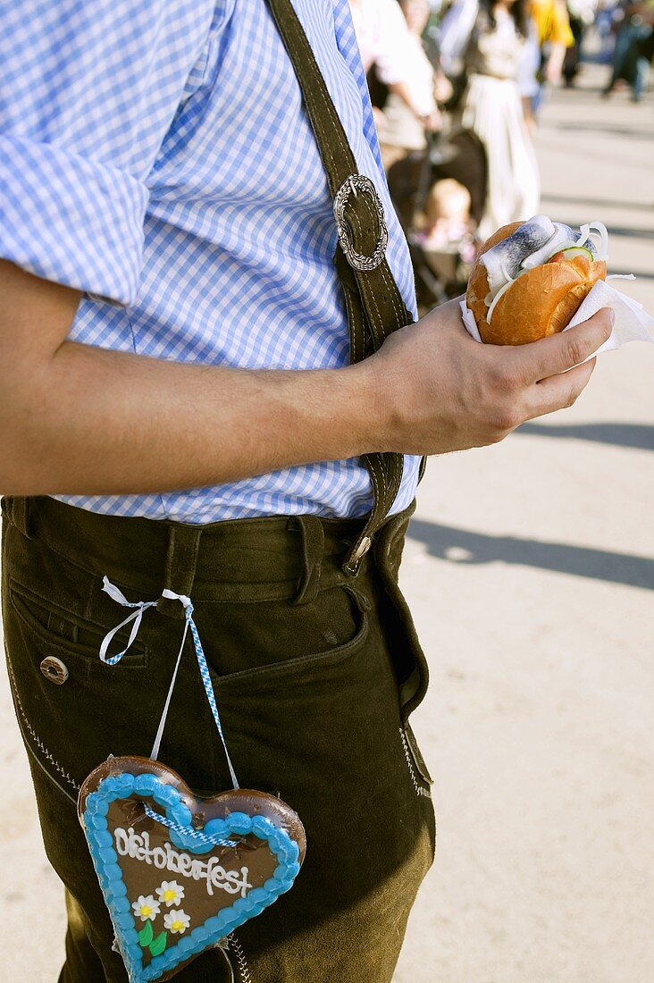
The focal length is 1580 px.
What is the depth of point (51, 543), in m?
1.21
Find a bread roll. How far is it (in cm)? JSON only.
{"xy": [531, 296], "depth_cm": 114.2}
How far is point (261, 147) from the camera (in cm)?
105.1
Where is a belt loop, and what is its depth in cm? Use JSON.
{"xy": [310, 558], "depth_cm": 117.6}
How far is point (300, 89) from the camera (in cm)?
107.1
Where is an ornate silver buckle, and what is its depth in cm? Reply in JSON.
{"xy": [344, 230], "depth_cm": 111.2}
